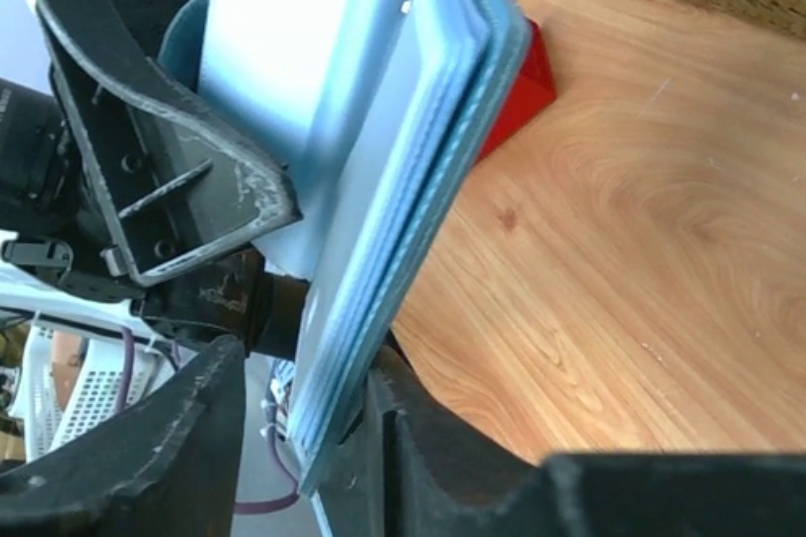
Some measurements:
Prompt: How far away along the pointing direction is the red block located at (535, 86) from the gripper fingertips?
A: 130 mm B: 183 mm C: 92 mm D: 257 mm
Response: D

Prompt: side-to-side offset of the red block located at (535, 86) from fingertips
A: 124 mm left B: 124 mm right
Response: B

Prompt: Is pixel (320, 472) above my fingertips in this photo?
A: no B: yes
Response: A

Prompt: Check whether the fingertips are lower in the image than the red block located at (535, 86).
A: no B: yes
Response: B

